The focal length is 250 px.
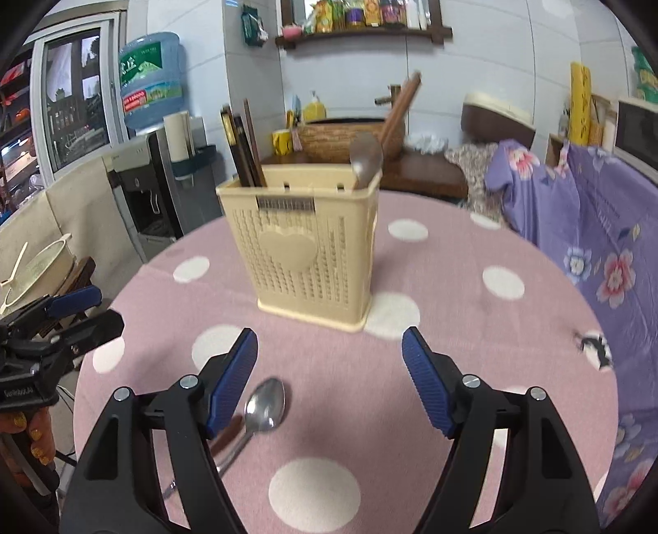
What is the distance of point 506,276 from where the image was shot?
31.0 centimetres

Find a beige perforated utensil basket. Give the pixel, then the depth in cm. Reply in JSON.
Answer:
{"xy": [309, 251], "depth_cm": 21.5}

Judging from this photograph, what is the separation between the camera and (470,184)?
63.8 cm

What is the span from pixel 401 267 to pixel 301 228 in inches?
7.54

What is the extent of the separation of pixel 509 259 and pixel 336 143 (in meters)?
0.580

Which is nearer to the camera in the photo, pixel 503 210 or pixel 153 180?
pixel 503 210

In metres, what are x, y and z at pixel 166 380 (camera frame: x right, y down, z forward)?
(-0.182, 0.127, 0.216)

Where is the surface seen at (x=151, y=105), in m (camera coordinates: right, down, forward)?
(-0.630, -0.567, 0.589)

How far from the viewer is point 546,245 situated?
1.660ft

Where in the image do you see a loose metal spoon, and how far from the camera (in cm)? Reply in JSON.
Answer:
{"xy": [265, 407], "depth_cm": 18.3}

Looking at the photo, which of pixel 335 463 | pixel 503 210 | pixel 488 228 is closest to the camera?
pixel 335 463

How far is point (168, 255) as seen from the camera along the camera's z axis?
42.3 centimetres

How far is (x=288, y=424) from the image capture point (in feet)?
0.606

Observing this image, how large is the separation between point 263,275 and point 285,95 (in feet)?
3.742

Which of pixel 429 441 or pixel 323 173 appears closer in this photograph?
pixel 429 441

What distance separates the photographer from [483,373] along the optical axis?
20.2cm

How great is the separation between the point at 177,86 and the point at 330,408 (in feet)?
3.537

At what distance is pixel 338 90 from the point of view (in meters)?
0.945

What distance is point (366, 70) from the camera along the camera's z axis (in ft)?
2.795
